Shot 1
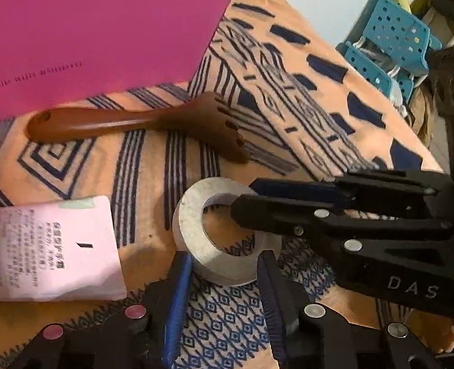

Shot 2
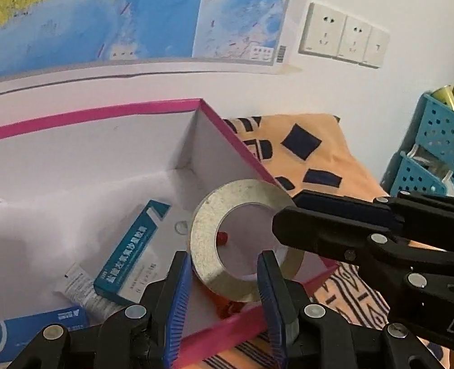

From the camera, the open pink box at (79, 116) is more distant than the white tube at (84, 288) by 41mm.
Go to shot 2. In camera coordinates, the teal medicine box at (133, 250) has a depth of 236mm.
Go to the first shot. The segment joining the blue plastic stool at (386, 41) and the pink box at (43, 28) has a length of 906mm.
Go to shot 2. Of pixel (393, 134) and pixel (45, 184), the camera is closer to pixel (45, 184).
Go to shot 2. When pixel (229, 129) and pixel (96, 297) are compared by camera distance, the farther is pixel (229, 129).
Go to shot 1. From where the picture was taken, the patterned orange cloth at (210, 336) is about 118mm away.
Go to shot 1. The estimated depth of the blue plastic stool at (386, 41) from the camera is 684mm.
